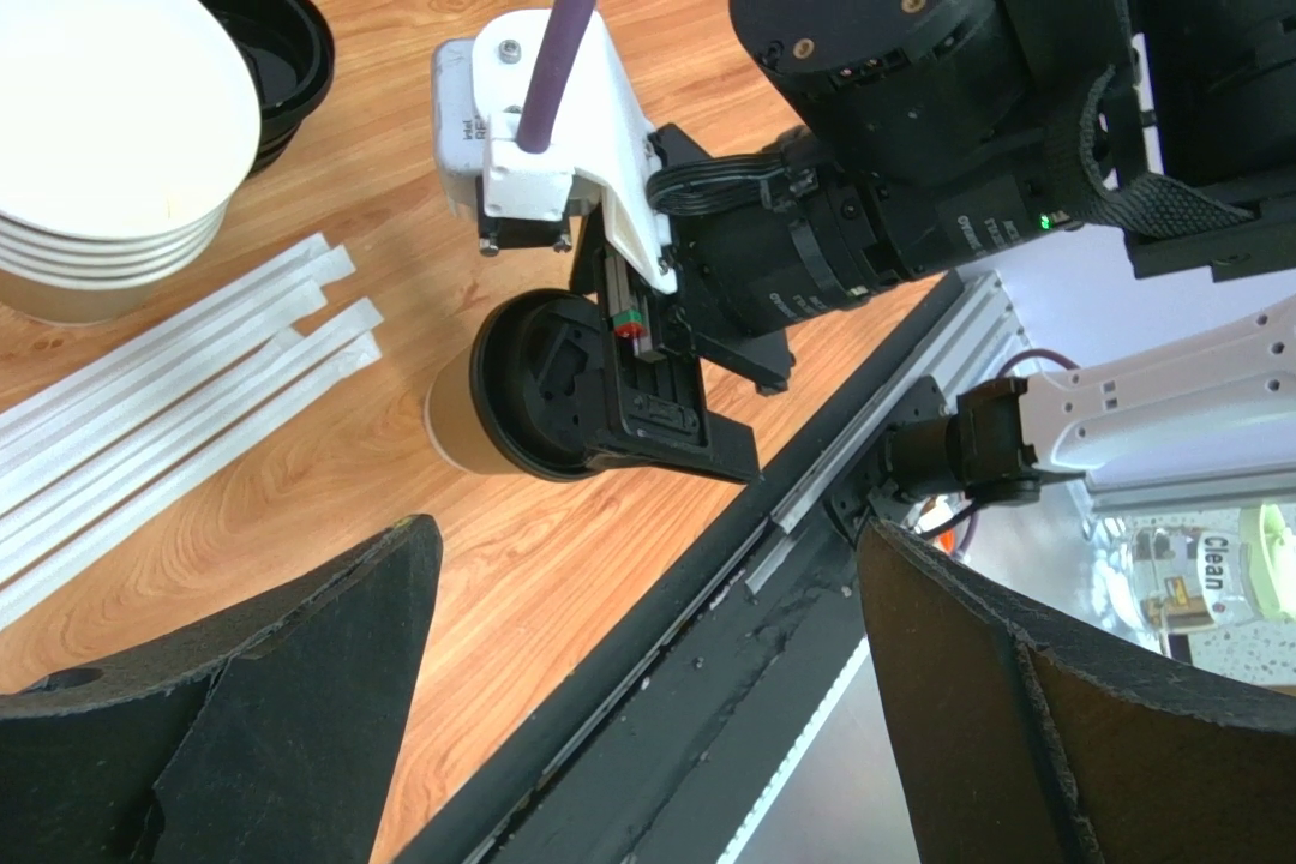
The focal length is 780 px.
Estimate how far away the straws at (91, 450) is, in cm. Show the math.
Physical span ≈ 6.4 cm
Opposite edges: (48, 390), (143, 523)
Span in the image = √((143 - 48)² + (523 - 390)²) = 163 px
Distance from the camera = focal length × physical span / span in the image = 780 × 6.4 / 163 = 30.6 cm
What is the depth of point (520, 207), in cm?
20.1
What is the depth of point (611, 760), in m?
0.442
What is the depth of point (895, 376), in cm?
68.6
